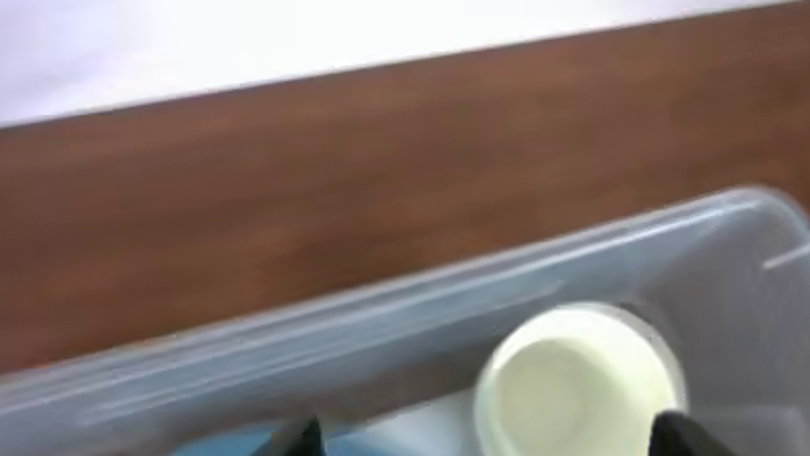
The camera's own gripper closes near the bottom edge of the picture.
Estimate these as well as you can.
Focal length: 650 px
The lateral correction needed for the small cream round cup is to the right.
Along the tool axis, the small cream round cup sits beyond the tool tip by 0.116 m.
